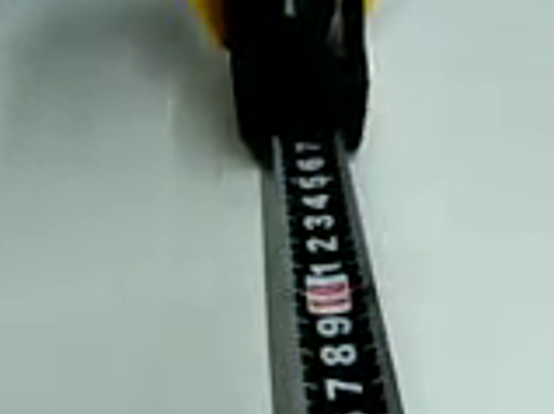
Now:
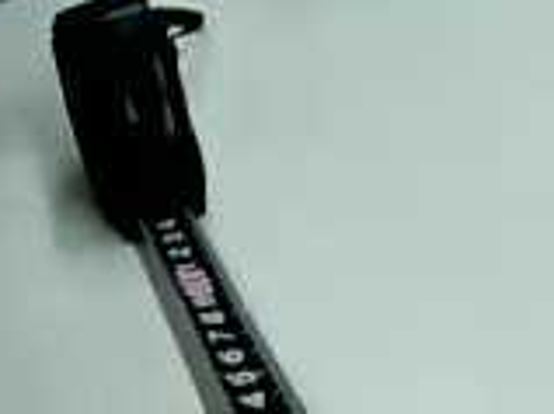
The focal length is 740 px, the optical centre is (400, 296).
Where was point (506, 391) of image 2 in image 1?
out of view
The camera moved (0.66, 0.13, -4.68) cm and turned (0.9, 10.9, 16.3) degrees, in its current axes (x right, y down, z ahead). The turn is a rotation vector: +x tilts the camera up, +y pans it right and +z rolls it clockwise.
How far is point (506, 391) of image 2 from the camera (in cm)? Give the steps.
Same point in image 1: out of view, so can't triangulate
Depth: about 21.2 cm
